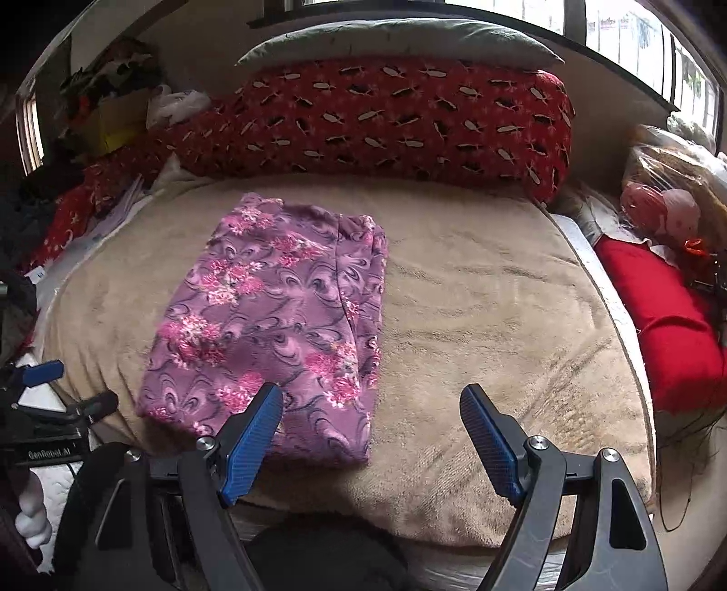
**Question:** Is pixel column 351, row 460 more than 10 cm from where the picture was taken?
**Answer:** yep

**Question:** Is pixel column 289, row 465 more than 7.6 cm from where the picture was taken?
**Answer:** yep

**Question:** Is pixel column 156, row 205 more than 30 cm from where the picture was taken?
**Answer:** yep

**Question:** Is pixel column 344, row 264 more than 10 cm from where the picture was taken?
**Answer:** yep

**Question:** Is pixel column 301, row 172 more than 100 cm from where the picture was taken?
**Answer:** nope

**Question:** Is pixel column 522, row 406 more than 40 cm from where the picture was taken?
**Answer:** nope

